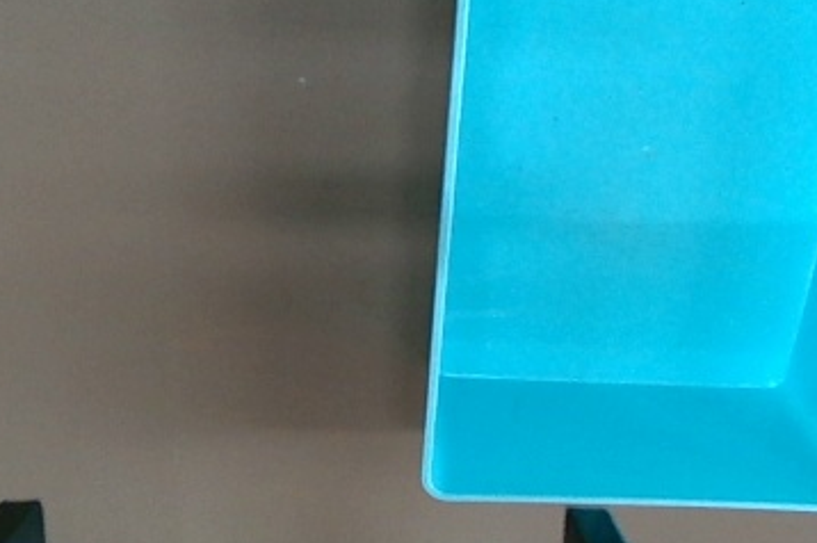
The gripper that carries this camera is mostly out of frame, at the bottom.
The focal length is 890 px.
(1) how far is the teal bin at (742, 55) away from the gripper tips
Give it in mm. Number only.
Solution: 391
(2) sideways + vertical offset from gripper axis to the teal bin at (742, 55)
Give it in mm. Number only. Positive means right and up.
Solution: (210, 105)
